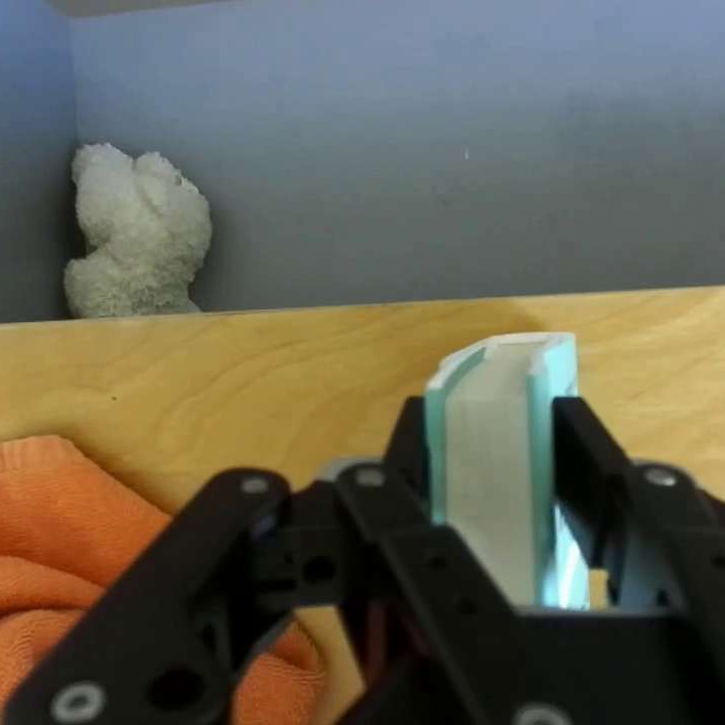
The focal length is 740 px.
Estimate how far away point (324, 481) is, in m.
0.129
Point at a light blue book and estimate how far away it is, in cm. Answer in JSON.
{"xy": [512, 517], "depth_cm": 16.6}
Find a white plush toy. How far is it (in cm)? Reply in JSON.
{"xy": [140, 204], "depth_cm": 47.1}
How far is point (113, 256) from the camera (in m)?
0.480
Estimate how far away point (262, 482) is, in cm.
12.3
